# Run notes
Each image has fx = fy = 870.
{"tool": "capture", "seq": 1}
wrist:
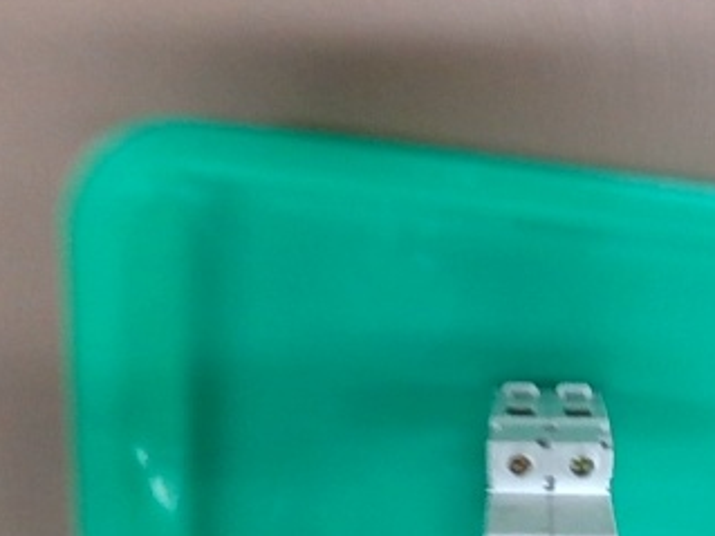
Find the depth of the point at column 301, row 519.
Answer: 30.6 centimetres
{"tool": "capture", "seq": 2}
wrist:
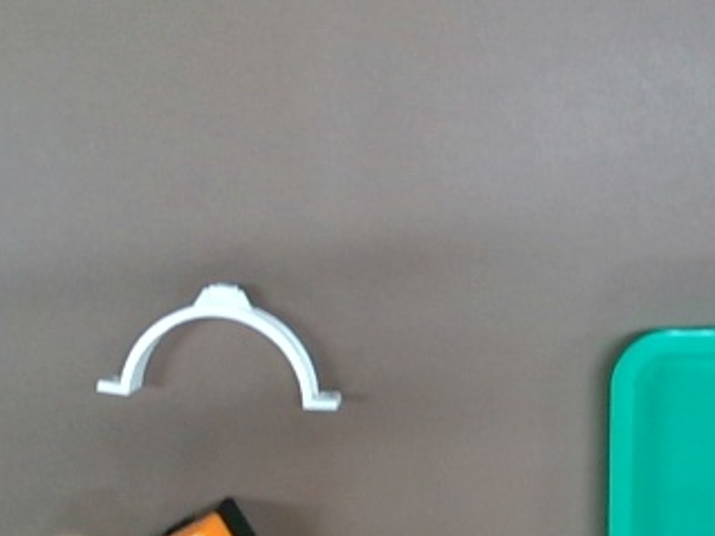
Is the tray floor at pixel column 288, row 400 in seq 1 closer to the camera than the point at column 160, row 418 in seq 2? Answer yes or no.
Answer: yes
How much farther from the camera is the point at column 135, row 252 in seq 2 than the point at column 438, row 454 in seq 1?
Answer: 28.8 centimetres
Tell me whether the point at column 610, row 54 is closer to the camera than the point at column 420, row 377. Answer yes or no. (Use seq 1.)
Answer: yes
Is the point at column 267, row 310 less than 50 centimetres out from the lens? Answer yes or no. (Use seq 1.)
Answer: yes
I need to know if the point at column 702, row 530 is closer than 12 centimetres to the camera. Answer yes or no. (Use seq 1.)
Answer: no
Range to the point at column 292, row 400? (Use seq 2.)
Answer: 57.1 centimetres
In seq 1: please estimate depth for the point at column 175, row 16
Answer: 26.4 centimetres
